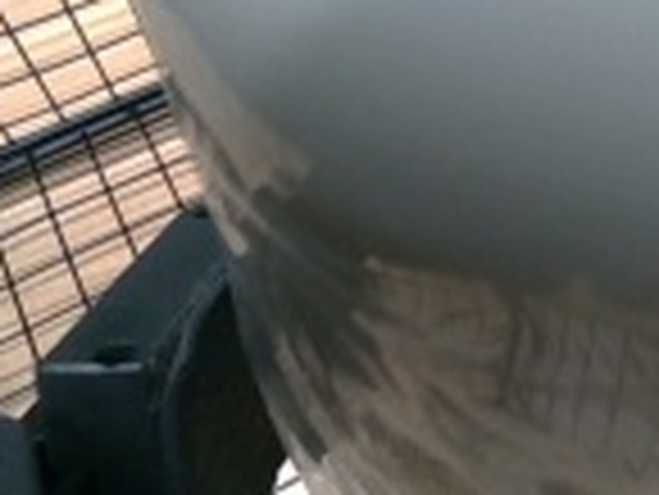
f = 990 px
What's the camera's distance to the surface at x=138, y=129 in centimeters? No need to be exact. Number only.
25

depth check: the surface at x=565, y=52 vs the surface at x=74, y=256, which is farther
surface at x=74, y=256

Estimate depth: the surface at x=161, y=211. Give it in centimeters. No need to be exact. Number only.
24

